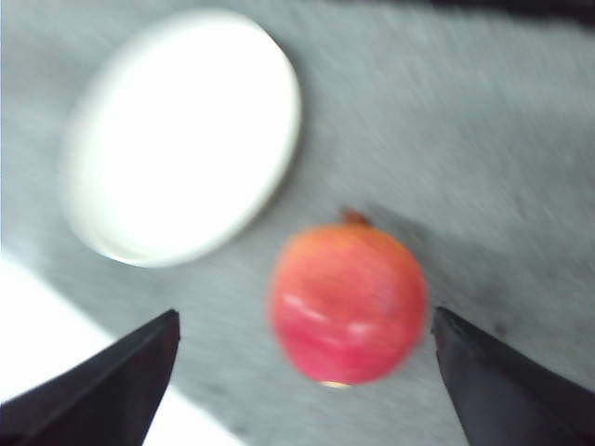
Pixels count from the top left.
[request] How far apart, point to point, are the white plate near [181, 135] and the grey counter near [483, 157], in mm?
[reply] I'd say 226 mm.
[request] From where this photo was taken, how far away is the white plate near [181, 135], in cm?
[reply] It's about 33.9 cm away.
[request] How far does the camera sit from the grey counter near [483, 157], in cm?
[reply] It's 24.0 cm away.
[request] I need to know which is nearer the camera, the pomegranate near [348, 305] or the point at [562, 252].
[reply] The pomegranate near [348, 305] is closest.
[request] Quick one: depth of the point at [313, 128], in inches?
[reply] 11.5 in, roughly.
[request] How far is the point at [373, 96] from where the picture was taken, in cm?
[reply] It's 27.9 cm away.
